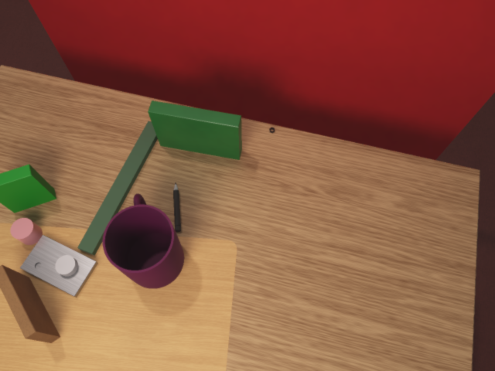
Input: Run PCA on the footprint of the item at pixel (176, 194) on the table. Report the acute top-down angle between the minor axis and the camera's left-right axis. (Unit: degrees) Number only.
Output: 7
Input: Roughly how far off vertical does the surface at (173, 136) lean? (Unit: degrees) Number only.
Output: 0
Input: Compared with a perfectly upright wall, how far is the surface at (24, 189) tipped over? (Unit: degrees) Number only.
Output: 0
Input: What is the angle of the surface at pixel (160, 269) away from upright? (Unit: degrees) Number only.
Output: 0
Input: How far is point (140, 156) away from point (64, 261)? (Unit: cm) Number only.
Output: 22
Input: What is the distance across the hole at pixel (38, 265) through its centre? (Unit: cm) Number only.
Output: 1
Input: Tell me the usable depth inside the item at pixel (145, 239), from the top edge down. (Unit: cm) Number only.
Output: 12
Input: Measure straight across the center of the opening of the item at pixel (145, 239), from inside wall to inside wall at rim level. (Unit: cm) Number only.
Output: 9
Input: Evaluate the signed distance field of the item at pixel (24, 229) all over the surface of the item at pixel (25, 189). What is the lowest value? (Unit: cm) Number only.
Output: 3
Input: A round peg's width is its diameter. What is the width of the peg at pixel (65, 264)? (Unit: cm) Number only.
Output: 3
